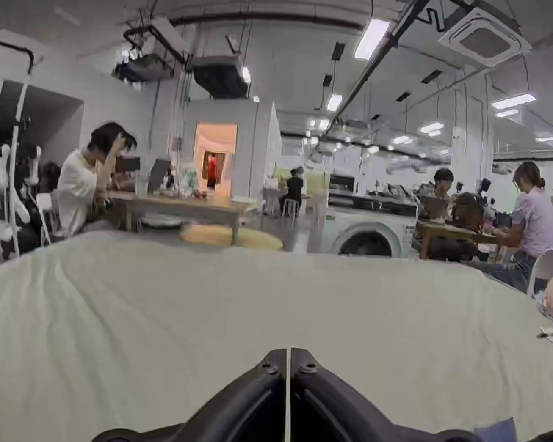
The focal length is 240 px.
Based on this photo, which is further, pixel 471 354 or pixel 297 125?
pixel 297 125

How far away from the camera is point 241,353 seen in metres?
0.343

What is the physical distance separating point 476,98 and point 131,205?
795.8 cm

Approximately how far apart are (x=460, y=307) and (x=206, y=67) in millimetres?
5709

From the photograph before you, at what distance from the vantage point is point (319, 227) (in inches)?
55.94

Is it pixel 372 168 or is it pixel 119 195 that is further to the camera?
pixel 372 168

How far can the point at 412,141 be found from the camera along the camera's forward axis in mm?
7199

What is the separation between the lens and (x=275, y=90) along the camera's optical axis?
714.7 centimetres

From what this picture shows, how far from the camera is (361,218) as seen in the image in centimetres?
132.8

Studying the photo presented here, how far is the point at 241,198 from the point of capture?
137.4cm

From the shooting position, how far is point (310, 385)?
7.3cm

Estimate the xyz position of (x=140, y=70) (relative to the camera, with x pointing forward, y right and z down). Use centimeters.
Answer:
(433.5, -311.2, -352.0)

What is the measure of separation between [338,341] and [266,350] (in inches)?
5.37

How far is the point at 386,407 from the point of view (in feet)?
0.777

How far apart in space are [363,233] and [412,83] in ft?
26.874

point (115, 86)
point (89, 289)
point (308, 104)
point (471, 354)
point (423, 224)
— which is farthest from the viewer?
point (308, 104)

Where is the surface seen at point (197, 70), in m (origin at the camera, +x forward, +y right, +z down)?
(4.524, -1.728, -3.357)

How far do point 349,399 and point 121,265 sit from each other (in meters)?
0.749

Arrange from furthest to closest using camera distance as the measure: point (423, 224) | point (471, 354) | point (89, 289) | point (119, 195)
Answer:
point (423, 224) > point (119, 195) > point (89, 289) > point (471, 354)

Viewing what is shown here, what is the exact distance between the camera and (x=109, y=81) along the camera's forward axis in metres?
3.800

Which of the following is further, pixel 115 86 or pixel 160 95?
pixel 160 95

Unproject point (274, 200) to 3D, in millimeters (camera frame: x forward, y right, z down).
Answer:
(6482, -53, -561)

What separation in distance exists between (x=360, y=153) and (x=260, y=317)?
7.971 meters
